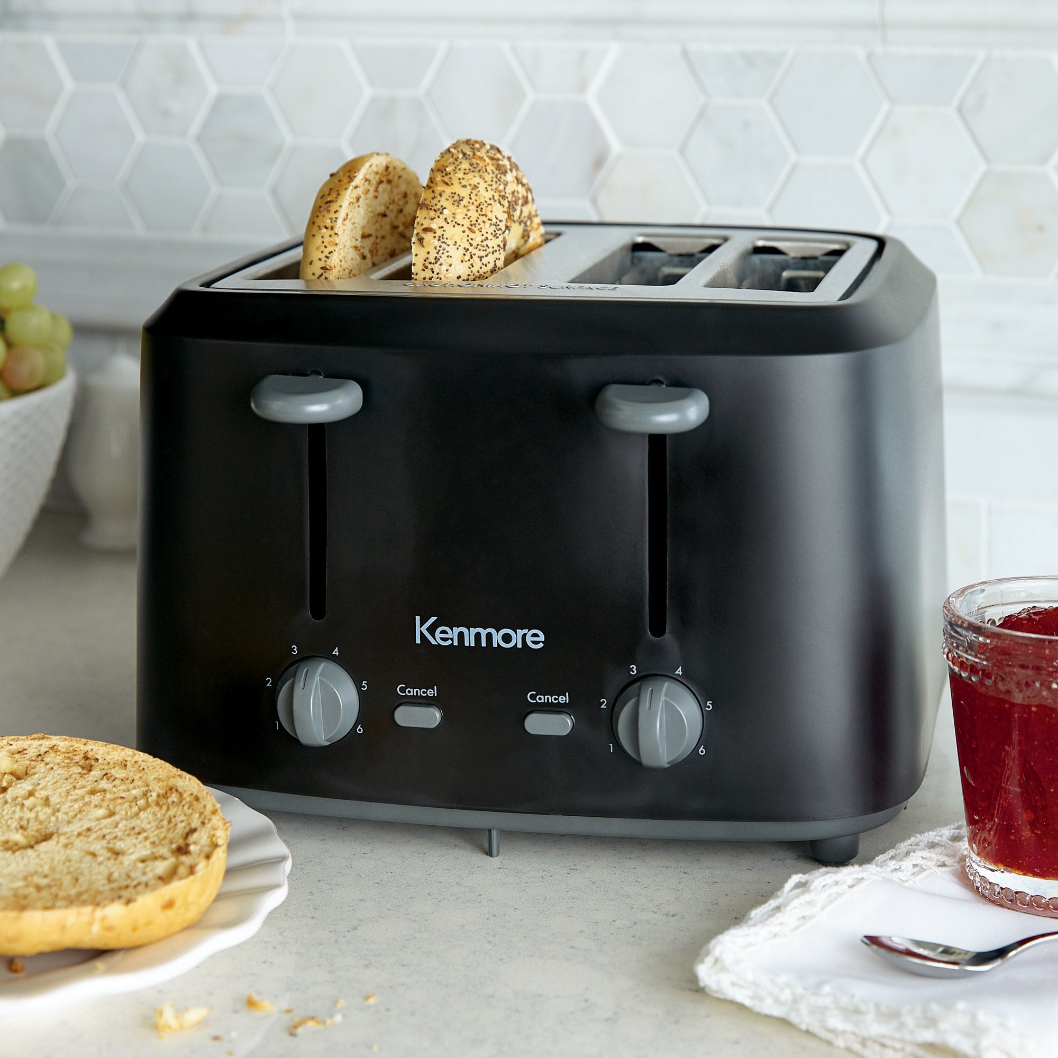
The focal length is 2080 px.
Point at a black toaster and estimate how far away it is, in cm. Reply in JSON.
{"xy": [550, 534], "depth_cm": 71.7}
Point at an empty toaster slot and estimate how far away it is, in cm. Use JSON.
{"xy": [650, 260], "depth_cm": 88.1}
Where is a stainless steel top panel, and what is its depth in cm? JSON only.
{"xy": [623, 265], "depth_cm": 86.8}
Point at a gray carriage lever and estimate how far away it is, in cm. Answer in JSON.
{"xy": [650, 408], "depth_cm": 68.6}
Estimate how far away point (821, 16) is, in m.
0.961
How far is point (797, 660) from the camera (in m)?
0.713
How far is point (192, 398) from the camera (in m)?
0.736
